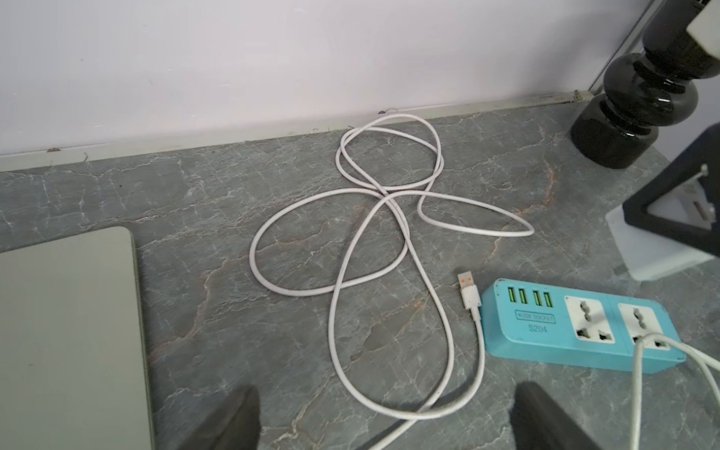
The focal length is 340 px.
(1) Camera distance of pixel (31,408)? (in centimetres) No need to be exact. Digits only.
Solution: 21
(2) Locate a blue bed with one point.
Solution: No blue bed in this image.
